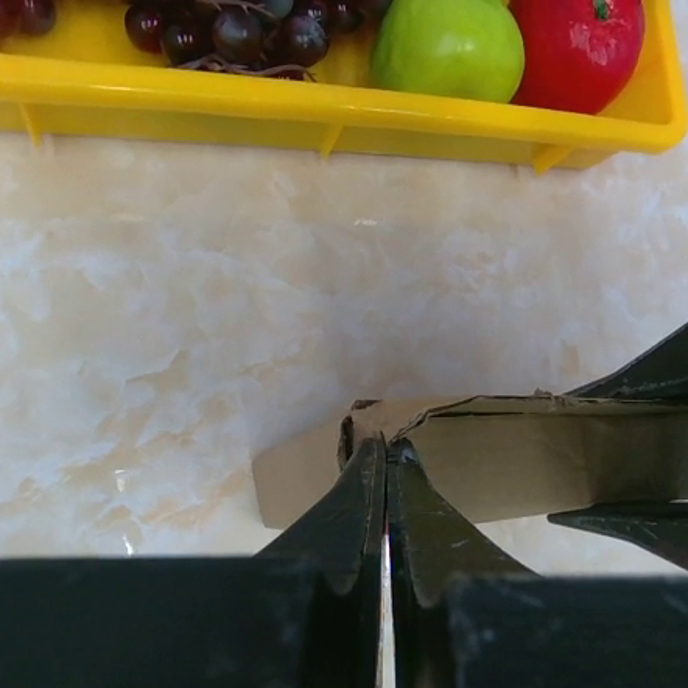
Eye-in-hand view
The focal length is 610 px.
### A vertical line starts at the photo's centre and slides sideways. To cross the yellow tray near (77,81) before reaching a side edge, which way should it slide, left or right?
Left

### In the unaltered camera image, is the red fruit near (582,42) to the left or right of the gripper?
Right

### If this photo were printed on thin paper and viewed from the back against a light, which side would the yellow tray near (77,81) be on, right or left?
Right

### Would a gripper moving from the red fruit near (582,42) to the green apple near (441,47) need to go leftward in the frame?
Yes

